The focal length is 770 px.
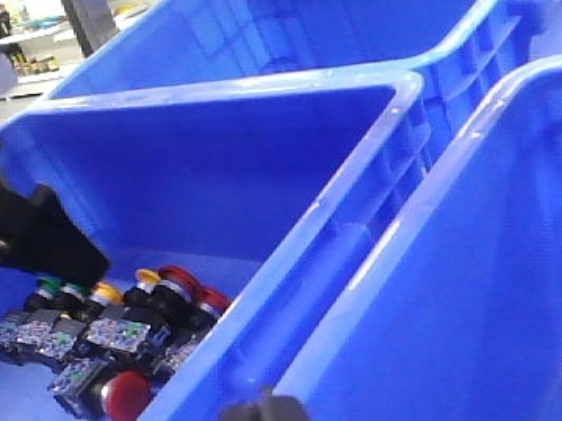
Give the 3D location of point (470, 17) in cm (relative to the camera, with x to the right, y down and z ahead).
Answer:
(11.3, -11.5, 47.5)

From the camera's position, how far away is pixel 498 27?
1.650 ft

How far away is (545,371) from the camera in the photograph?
42.6 centimetres

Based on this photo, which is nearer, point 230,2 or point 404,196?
point 404,196

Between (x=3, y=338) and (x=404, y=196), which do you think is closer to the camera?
(x=404, y=196)

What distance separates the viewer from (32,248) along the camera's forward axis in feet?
1.499

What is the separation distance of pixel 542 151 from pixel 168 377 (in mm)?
301

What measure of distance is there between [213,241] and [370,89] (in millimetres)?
249

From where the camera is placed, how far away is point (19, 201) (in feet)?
1.461

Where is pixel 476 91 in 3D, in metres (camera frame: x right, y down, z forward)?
(0.120, -0.073, 0.485)

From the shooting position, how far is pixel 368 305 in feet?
0.968

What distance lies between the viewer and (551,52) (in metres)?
0.571

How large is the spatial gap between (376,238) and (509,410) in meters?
0.110

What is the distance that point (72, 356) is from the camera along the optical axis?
1.979 feet

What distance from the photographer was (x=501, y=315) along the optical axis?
15.05 inches

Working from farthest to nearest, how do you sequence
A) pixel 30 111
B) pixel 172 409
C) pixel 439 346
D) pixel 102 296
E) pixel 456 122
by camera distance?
pixel 30 111, pixel 102 296, pixel 456 122, pixel 439 346, pixel 172 409

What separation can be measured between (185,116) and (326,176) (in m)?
0.117

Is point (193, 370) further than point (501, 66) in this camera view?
No

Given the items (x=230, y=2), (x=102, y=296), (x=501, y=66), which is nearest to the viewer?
(x=501, y=66)

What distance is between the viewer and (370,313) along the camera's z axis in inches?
11.63

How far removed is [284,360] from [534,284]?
0.510 ft

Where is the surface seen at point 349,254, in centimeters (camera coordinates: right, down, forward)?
(3.3, 2.1, 36.9)

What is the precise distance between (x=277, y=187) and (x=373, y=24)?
342mm
